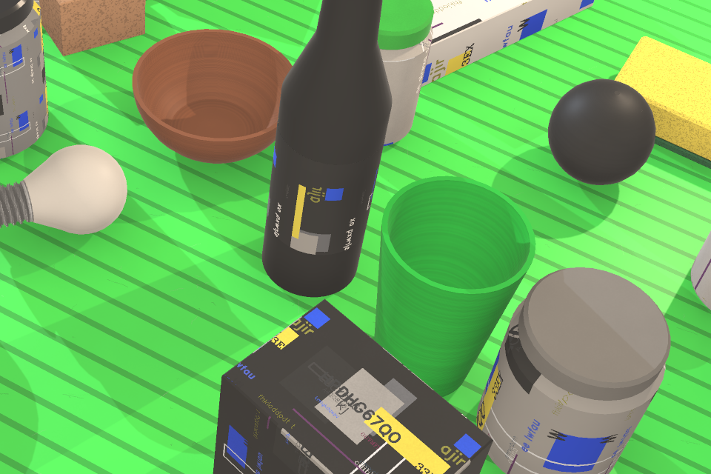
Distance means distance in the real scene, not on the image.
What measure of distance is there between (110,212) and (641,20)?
0.475 m

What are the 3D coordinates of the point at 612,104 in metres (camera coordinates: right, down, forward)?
(0.167, -0.086, 0.776)

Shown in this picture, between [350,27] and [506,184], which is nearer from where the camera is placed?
[350,27]

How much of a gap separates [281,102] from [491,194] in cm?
12.3

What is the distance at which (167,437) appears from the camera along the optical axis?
25.61 inches

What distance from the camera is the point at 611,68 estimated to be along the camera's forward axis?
0.912m

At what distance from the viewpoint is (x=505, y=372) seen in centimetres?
62.3

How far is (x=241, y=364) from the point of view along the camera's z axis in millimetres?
493

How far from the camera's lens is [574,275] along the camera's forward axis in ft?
2.052

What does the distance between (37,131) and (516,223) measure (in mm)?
323

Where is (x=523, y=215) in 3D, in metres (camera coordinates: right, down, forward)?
(0.090, -0.012, 0.639)

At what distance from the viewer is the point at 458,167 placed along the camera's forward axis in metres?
0.819

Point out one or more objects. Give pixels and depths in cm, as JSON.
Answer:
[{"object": "jar", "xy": [573, 374], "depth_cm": 58.3}, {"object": "cup", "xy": [452, 253], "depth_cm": 68.4}]

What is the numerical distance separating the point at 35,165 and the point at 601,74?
16.59 inches

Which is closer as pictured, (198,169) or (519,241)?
(519,241)

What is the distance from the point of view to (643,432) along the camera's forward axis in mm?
695

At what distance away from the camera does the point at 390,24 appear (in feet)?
2.452
